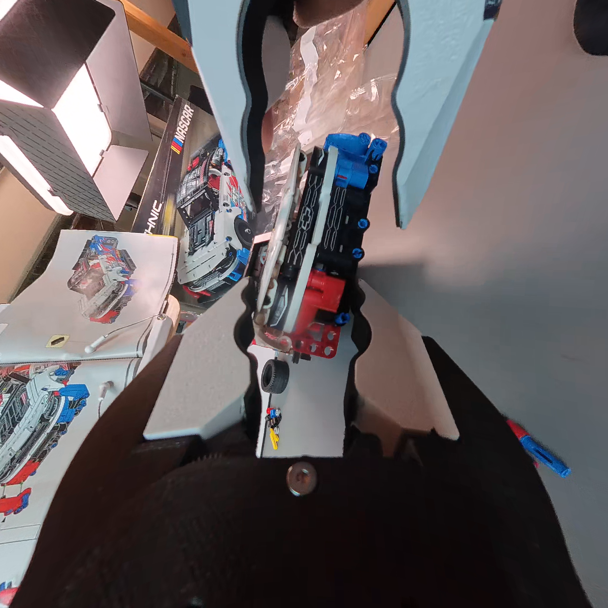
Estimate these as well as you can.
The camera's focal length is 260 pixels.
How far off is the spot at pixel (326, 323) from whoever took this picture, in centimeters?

approx. 12.7 centimeters

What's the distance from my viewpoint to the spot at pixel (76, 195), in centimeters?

approx. 41.7 centimeters

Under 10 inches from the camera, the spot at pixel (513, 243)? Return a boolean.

true

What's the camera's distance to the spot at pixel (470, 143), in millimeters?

approx. 189 millimeters

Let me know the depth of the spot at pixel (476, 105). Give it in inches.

approx. 7.7 inches

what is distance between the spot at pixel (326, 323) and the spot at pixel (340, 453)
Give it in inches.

approx. 5.8 inches

